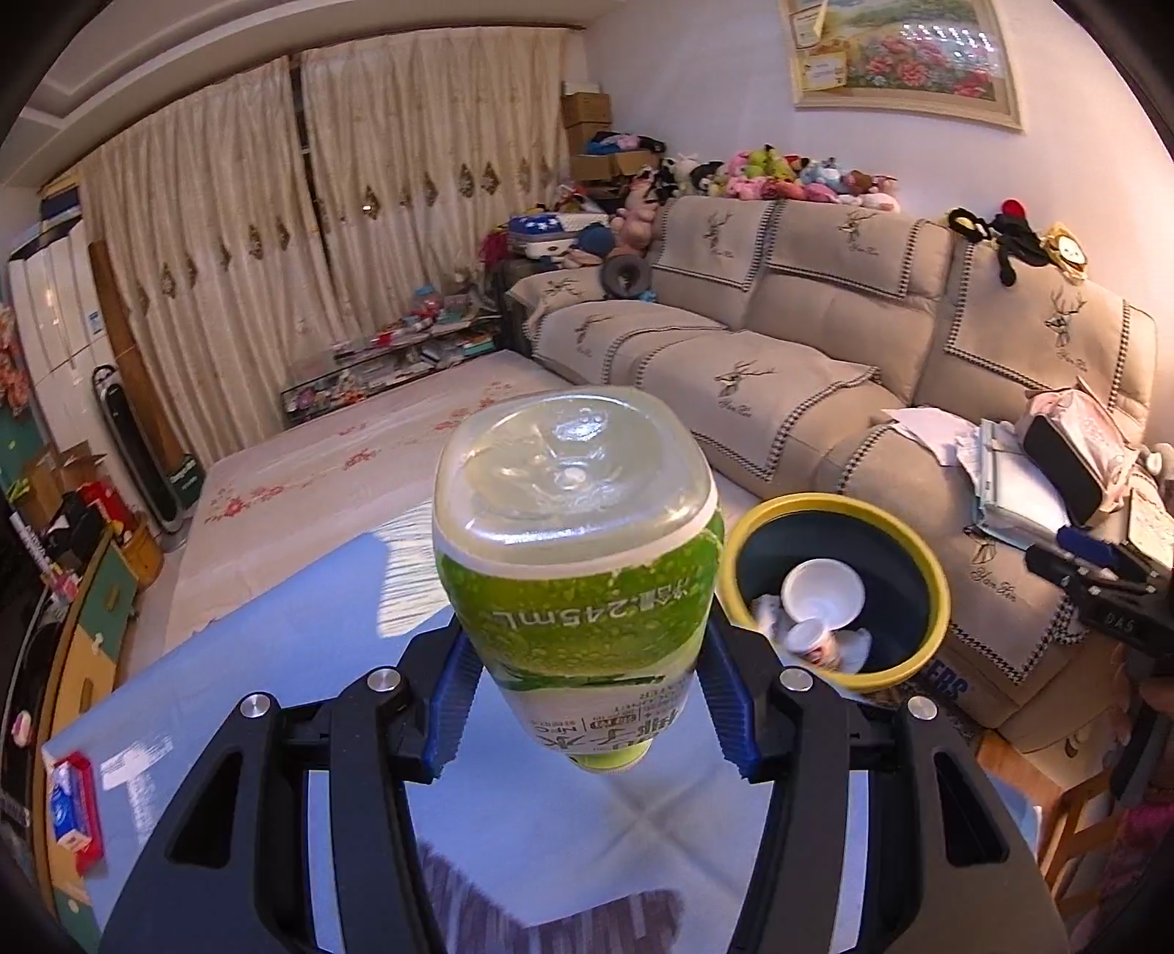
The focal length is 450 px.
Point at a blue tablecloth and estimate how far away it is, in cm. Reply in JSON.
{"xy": [279, 645], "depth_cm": 27.4}
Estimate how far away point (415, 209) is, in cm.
213.2
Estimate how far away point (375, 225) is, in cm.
208.6
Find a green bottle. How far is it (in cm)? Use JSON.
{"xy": [575, 580], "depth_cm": 6.7}
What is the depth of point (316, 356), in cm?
222.6
